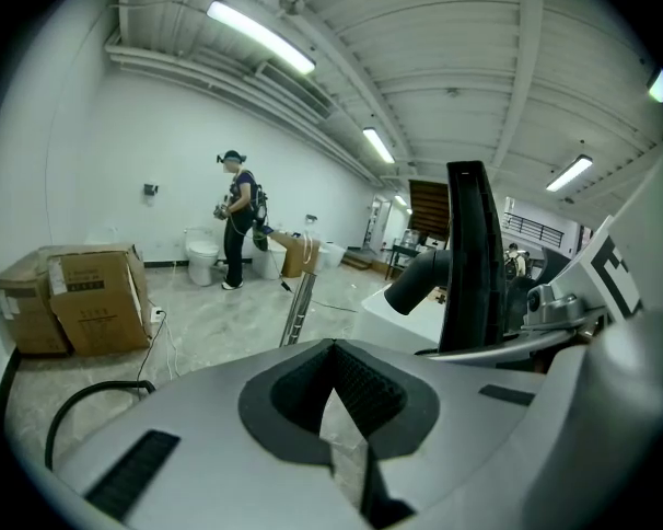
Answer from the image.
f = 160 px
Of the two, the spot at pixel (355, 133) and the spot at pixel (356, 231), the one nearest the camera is the spot at pixel (355, 133).
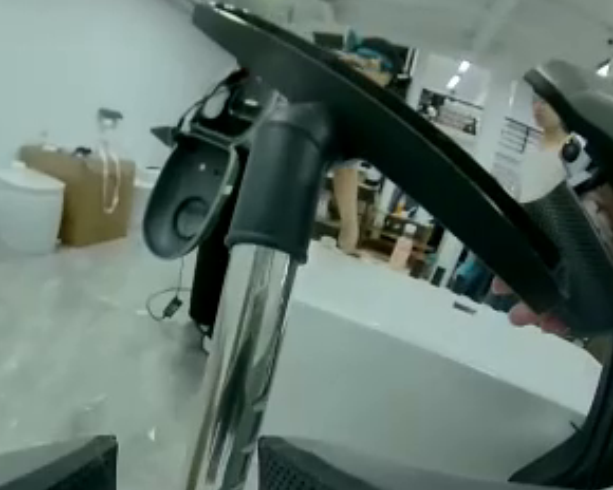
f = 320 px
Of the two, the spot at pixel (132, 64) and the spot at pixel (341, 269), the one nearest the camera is the spot at pixel (341, 269).
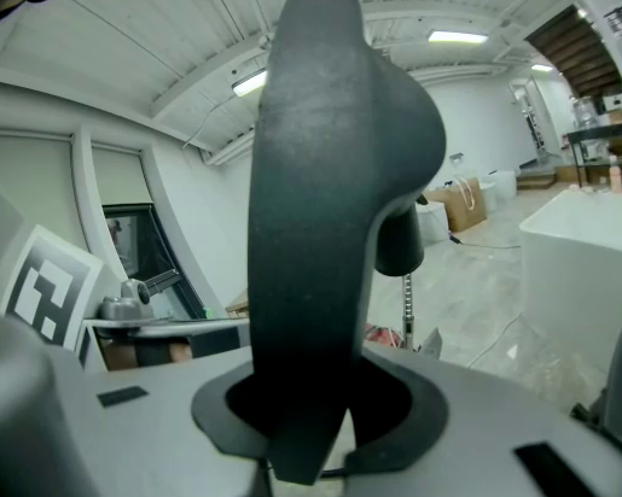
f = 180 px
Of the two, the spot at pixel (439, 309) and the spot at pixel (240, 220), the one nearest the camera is the spot at pixel (439, 309).
